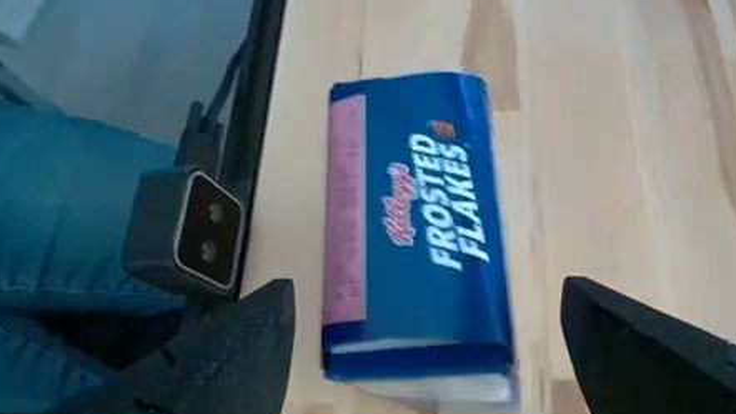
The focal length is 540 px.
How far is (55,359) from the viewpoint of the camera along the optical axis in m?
0.501

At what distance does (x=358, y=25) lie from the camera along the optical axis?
12.22 inches

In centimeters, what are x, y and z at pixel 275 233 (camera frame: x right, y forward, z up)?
(-4.5, 26.7, -1.3)

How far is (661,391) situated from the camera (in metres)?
0.072

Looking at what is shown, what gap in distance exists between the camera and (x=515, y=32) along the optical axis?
283 mm

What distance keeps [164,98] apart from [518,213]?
4.238 ft

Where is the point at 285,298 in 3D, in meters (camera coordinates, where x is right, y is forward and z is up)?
(-0.015, 0.099, -0.017)

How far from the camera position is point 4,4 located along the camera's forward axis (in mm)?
487

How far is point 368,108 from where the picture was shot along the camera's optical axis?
0.128 m

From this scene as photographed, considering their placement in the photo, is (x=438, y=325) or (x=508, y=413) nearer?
(x=438, y=325)

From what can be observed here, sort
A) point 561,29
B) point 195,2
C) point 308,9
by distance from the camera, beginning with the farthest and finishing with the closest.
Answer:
point 195,2, point 308,9, point 561,29

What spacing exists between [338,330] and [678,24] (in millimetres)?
249

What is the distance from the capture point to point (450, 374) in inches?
4.24

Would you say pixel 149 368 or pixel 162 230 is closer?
pixel 149 368

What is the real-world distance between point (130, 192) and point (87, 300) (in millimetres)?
114

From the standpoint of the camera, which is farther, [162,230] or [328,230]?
[162,230]

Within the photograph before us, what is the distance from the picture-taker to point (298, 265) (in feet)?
0.846

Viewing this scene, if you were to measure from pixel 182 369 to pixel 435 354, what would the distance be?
54mm

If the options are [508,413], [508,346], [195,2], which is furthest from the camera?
[195,2]

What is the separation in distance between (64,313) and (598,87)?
1.764 ft

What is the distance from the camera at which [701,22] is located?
25.9 centimetres

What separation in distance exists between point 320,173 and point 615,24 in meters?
0.169

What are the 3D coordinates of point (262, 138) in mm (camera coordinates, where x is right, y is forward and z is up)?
(-56, 292, 37)
